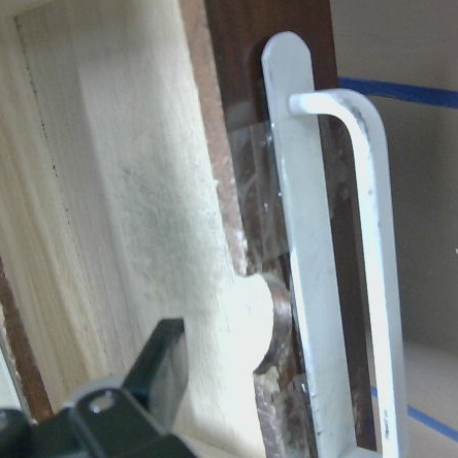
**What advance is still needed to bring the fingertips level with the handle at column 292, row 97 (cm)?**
1 cm

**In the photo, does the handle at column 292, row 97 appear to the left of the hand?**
Yes

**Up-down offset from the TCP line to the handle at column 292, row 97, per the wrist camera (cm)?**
7 cm up

